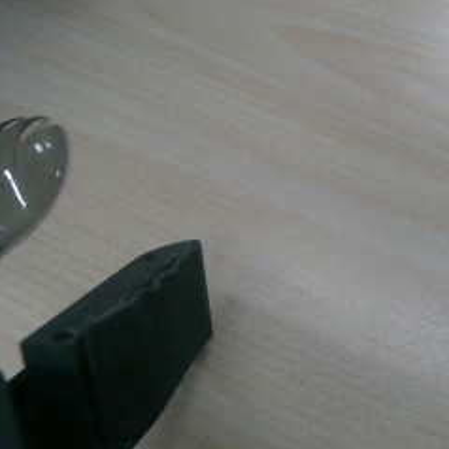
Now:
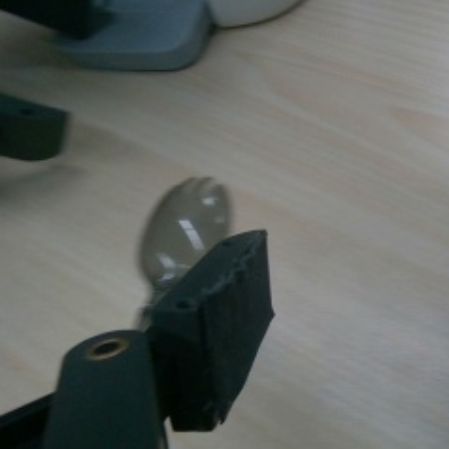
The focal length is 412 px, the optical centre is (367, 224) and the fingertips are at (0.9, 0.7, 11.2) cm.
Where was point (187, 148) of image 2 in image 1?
[17, 80]
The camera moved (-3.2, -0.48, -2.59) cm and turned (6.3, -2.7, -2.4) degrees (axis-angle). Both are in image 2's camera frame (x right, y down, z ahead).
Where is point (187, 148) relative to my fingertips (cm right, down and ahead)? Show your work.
Same point in image 1: (17, 80)
Lens distortion: small
Without the rotation = (17, 80) rotated by (-6.3, 2.7, 2.4) degrees = (64, 120)
Parallax in x = 64 - 187 = -123 px
Pixels from centre = 64 - 367 = -303 px
Depth = (focal length * move right - pixels from centre * move ahead) / parallax = (412 * (-3.2) - (-303) * (-2.59)) / (-123) = (-1318.4 - 784.77) / (-123) = -2103.17 / (-123) = 17.1 cm
Right of the camera = (x - centre x) * depth / focal length = (187 - 367) * 17.1 / 412 = -7.5 cm
Down from the camera = (y - centre y) * depth / focal length = (148 - 224) * 17.1 / 412 = -3.2 cm
From the fingertips = (right, down, depth) - fingertips = (-7.5, -3.2, 17.1) - (0.9, 0.7, 11.2) = (-8.4, -3.9, 5.9) cm
Between the fingers? no
